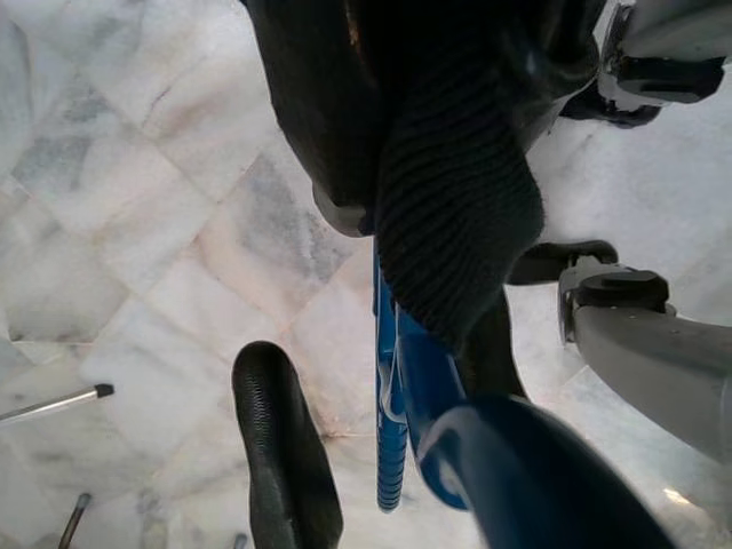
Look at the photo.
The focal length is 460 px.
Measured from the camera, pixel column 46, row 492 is 1.055 meters away.
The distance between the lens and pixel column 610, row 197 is 0.687 meters.
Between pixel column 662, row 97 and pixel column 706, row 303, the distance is 0.467 meters.
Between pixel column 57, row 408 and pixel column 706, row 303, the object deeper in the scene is pixel column 57, row 408.
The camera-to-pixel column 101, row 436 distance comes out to 0.989 meters.
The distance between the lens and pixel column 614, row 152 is 0.670 meters.
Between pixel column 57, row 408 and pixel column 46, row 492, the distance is 0.324 meters.
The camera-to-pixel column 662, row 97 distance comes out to 0.390 meters.
